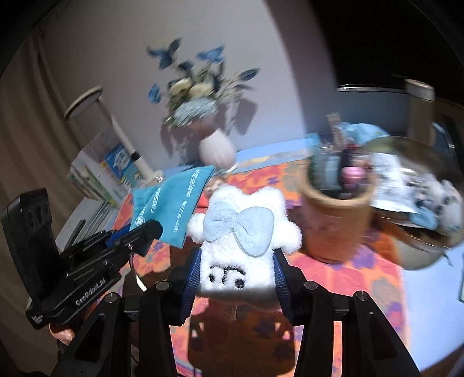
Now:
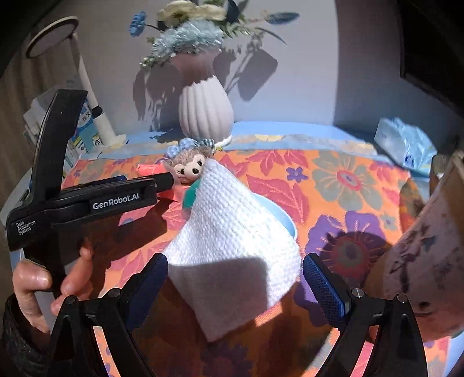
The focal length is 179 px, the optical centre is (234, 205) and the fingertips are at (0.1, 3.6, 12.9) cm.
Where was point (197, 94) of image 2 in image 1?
[209, 143]
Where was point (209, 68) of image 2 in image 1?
[213, 124]
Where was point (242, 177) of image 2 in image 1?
[244, 189]
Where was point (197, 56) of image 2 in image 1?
[203, 122]
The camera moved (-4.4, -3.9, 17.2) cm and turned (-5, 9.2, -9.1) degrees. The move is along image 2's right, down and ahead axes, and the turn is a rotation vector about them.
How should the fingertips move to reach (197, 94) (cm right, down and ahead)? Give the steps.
Same point in image 1: (209, 143)
Lens distortion: too large to triangulate
Estimated depth: about 22.2 cm
Right of the camera: about -5.3 cm
Down from the camera: about -16.3 cm
Offset = (right, down, depth) - fingertips = (-5.3, -16.3, 22.2) - (0.1, 3.6, 12.9) = (-5.4, -19.9, 9.3) cm
Is that point where the fingertips would close? no
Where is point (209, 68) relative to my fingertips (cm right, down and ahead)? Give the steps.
Same point in image 1: (213, 124)
Lens distortion: too large to triangulate
Estimated depth: about 20.9 cm
Right of the camera: about -3.8 cm
Down from the camera: about -20.8 cm
Offset = (right, down, depth) - fingertips = (-3.8, -20.8, 20.9) - (0.1, 3.6, 12.9) = (-3.9, -24.4, 8.0) cm
Is that point where the fingertips would close? no
